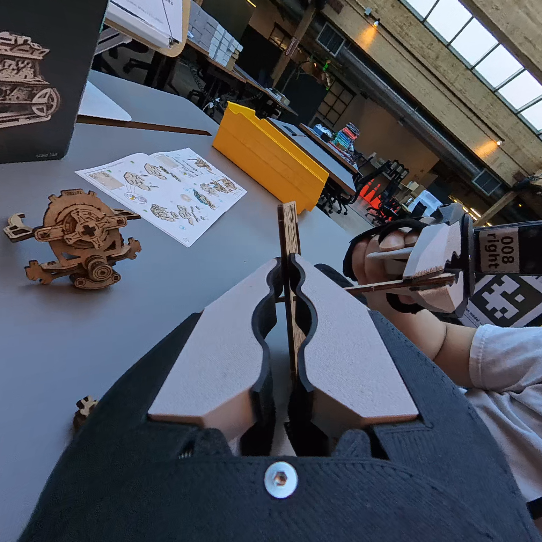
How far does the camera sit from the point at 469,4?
326.4cm

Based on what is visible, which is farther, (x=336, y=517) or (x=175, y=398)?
(x=175, y=398)

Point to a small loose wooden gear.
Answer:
(84,407)

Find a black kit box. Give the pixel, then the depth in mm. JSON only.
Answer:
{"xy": [8, 58], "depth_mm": 225}

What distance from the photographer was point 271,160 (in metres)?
0.67

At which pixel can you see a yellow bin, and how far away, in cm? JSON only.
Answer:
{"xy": [269, 161], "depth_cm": 67.6}

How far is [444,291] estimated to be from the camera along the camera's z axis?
0.534 ft

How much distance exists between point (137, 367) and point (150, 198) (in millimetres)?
340

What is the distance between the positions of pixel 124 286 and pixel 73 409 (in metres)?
0.11

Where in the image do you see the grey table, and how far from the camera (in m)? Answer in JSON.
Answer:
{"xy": [26, 330], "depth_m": 0.185}

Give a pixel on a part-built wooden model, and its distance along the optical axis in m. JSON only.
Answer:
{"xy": [75, 239], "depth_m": 0.197}

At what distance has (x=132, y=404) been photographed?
68 millimetres

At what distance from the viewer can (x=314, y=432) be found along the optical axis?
0.23 m

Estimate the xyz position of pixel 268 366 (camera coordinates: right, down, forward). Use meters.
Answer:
(0.000, 0.026, 0.076)

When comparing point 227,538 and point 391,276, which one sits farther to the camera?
point 391,276

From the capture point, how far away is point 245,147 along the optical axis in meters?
0.68

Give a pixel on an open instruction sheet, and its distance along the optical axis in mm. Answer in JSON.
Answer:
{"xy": [164, 188], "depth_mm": 414}

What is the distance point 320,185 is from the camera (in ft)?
2.19

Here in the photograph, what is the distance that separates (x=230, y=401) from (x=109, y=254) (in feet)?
0.65

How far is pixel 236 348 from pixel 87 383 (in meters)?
0.15

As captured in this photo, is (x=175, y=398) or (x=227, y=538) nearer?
(x=227, y=538)

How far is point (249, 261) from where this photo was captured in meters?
0.41

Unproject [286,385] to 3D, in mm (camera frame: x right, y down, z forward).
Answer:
(17, 115, 273)
